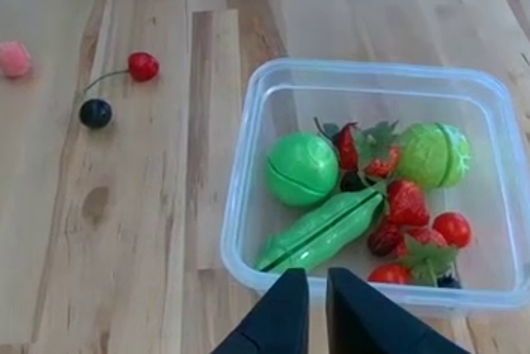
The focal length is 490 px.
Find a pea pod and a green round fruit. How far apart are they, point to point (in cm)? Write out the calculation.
Pea pod: pixel (330, 226), depth ≈ 34.0 cm
Green round fruit: pixel (303, 160), depth ≈ 36.3 cm
Difference in the image plane ≈ 5.1 cm
Depth difference = 36.3 − 34.0 = 2.3 cm
Total distance = √(difference in the image plane² + depth difference²) = √(5.1² + 2.3²) = 5.6 cm
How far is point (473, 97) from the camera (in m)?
0.378
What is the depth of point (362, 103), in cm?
39.9
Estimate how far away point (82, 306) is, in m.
0.342
